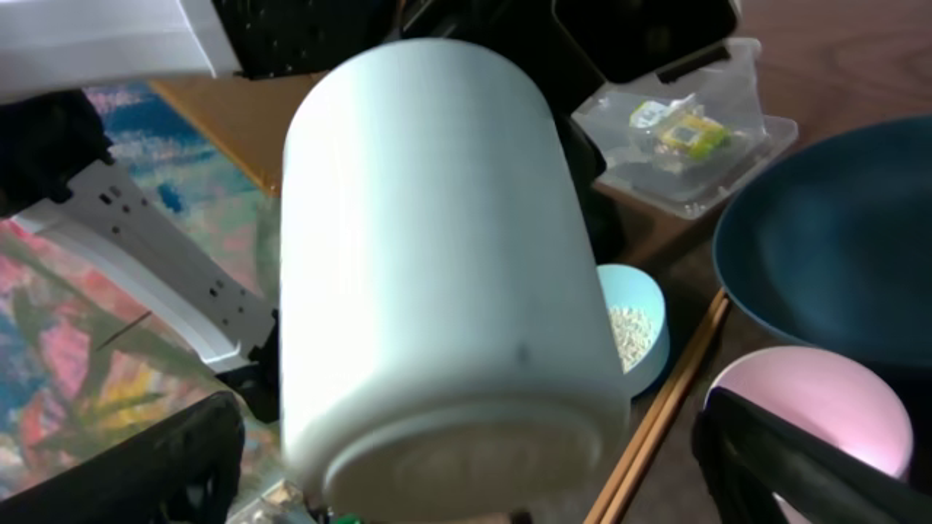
1. If I pad the canvas so the bowl @ x=632, y=291 ends up centred, which side needs the extra padding, left or right?
Right.
2. For a grab at the centre of this view, which way would the grab be too far relative to the wooden chopstick @ x=613, y=501, right or left?
Left.
3. Coming at the wooden chopstick @ x=613, y=501 from the side nearest the gripper: is that from the right or left in the image?
Left.
